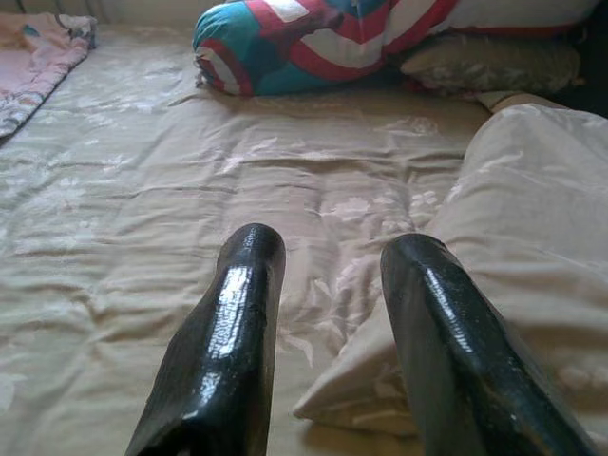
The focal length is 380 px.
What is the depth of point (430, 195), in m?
0.63
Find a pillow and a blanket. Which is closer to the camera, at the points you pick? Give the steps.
Pillow: at (452, 62), depth ~ 83.7 cm
Blanket: at (45, 45), depth ~ 97.6 cm
Compare the depths: 83.7 < 97.6
Closer: pillow
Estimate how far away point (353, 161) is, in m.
0.69
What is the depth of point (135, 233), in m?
0.52
